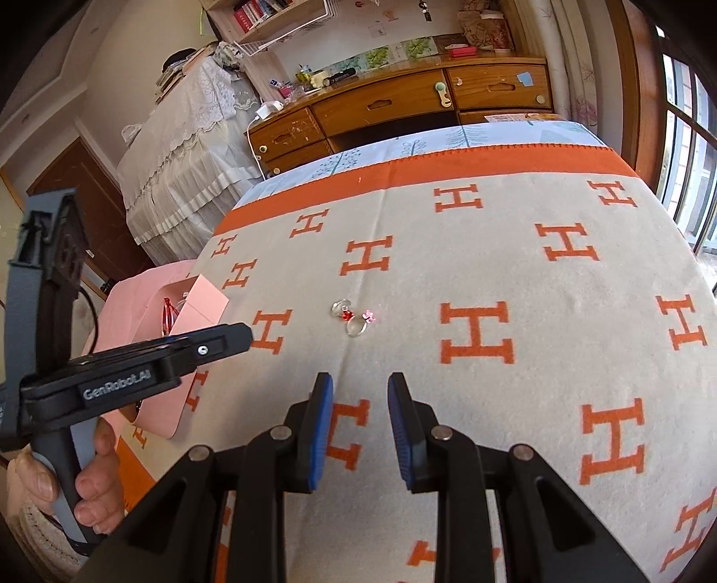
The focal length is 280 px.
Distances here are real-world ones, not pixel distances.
The point at [485, 336] and the point at [530, 311] are 0.036m apart.
The distance from the point at [566, 389] to the point at [420, 283] is 0.127m.
The distance separating the point at [412, 85] and the point at [390, 185] is roughly 0.679m.
Measured from the camera, the point at [511, 199] is 0.213m away.
Comparing the point at [566, 389] with the point at [485, 336], the object at greater depth is the point at [485, 336].
